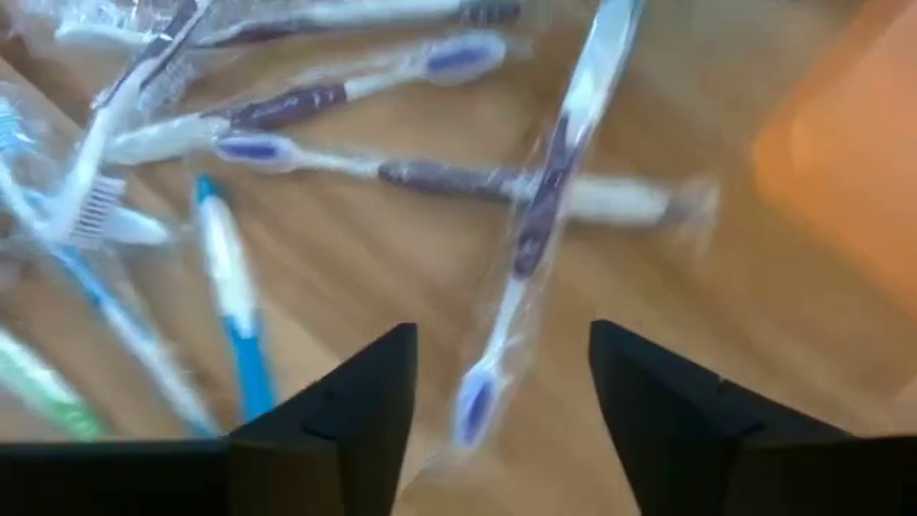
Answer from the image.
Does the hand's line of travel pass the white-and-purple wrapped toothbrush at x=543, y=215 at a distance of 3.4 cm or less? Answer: yes
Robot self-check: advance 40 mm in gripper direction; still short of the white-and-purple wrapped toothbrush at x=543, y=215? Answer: yes
